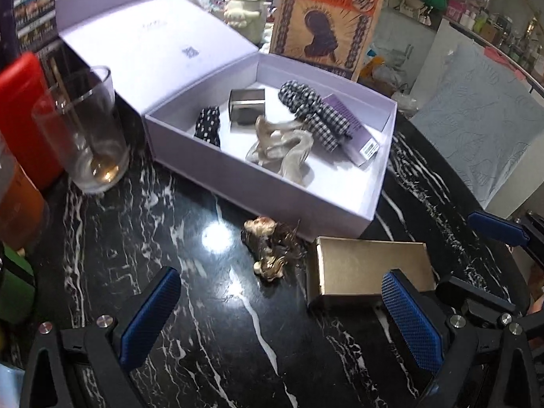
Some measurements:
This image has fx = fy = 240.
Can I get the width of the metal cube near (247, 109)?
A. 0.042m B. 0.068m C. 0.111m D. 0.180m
A.
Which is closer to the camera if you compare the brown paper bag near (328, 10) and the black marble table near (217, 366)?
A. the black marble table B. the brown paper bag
A.
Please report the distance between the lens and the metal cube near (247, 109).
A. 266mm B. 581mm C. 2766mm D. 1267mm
A.
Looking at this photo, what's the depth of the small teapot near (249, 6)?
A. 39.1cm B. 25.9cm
A.
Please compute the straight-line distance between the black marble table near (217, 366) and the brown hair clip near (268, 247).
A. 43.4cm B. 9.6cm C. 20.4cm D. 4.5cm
B.
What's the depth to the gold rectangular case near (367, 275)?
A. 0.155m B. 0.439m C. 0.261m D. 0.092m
A.
